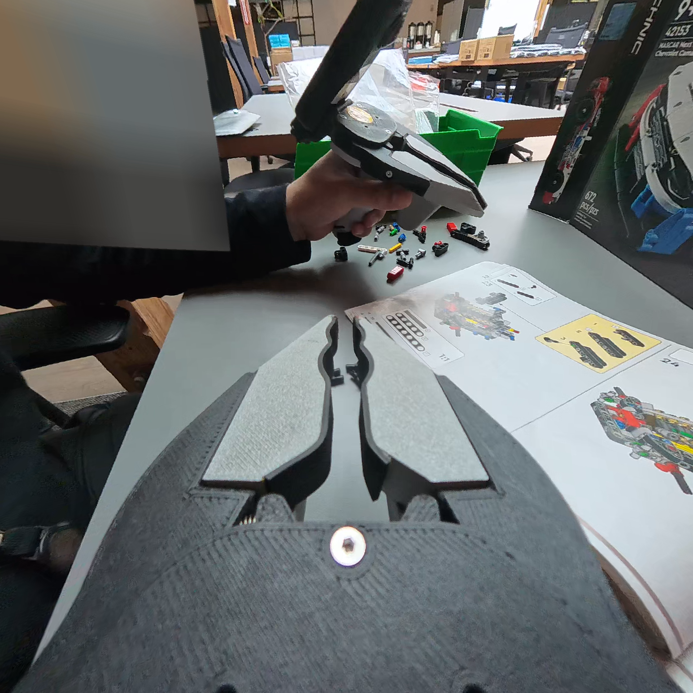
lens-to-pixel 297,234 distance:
31.6cm
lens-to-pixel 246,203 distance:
30.1cm
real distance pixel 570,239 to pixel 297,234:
34.7cm
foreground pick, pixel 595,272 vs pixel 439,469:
pixel 439,469
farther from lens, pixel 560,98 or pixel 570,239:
pixel 560,98
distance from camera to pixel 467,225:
40.3cm
